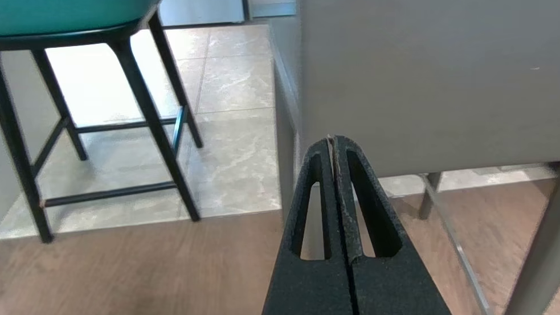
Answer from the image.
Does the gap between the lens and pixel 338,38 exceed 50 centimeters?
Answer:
no
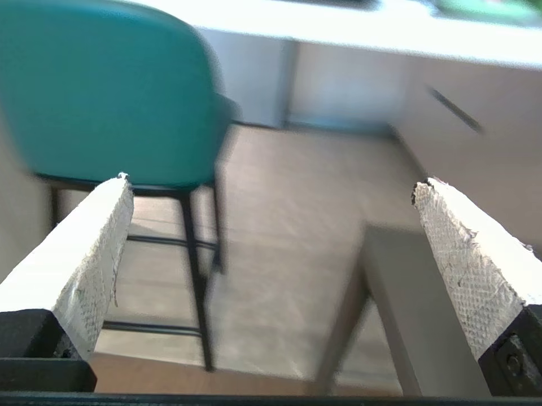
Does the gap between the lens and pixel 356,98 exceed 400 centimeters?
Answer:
no
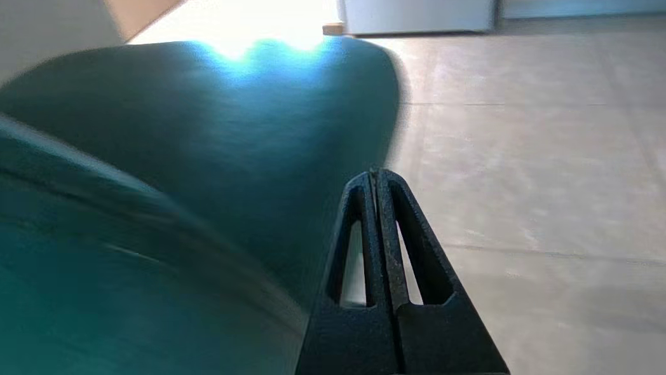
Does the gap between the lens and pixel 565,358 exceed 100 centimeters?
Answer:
no
